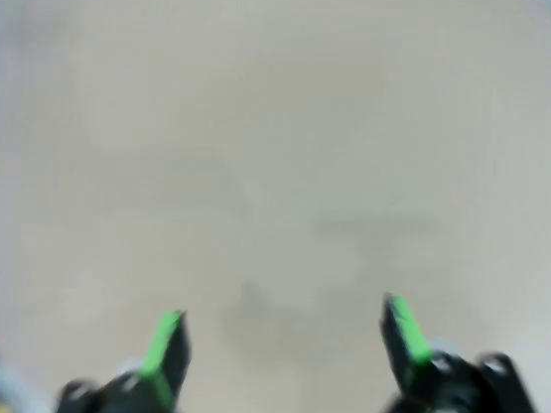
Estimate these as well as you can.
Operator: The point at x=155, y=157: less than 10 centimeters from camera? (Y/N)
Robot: N
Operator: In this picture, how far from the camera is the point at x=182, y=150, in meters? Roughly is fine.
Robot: 0.25 meters or so.
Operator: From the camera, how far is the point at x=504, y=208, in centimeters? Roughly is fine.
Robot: 23 centimeters, roughly.
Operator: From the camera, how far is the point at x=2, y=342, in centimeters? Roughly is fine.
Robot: It's roughly 27 centimeters from the lens.
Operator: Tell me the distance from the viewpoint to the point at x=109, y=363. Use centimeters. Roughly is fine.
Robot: Approximately 25 centimeters.
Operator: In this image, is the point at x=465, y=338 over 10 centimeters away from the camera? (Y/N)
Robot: Y
